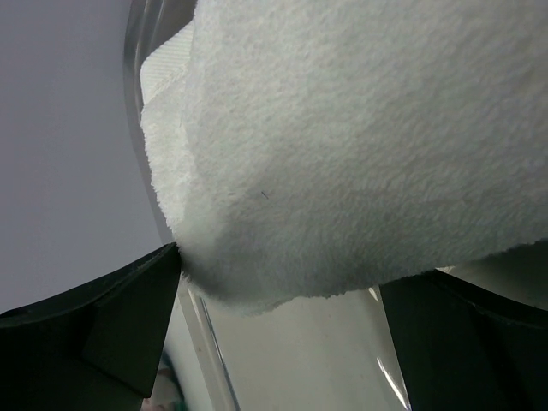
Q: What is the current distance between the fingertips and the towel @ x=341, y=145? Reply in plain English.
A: About 0.092 m from the towel.
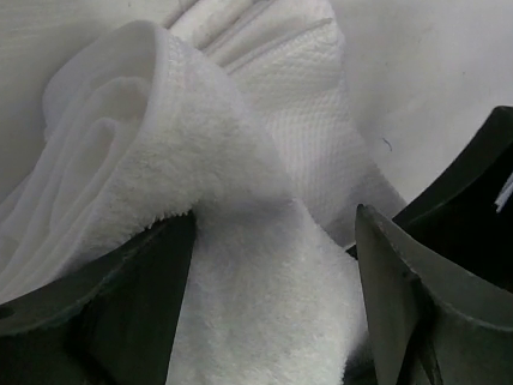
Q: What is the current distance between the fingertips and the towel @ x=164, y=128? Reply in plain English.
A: About 0.050 m from the towel @ x=164, y=128.
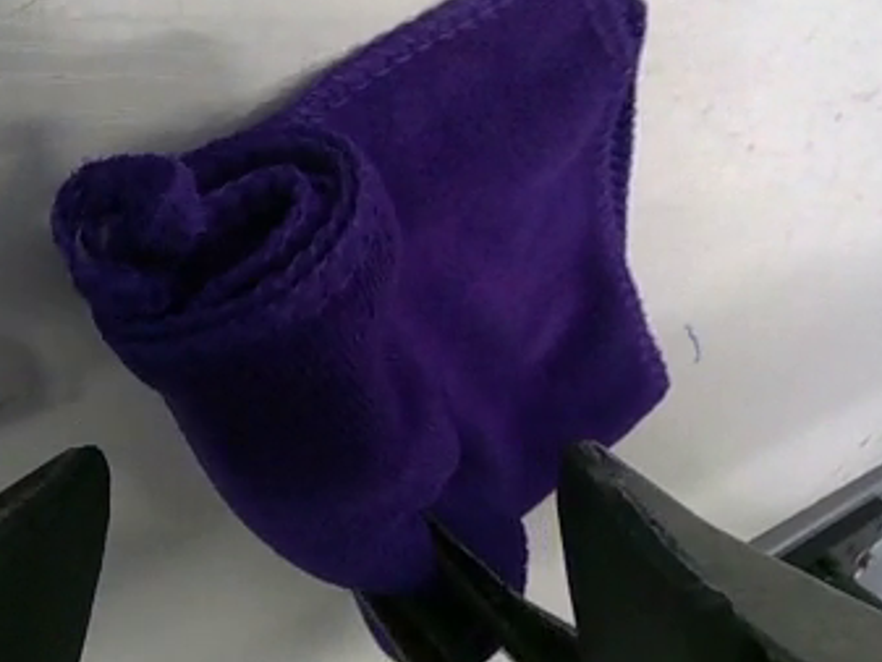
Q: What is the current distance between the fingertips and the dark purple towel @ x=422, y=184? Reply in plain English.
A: About 0.055 m from the dark purple towel.
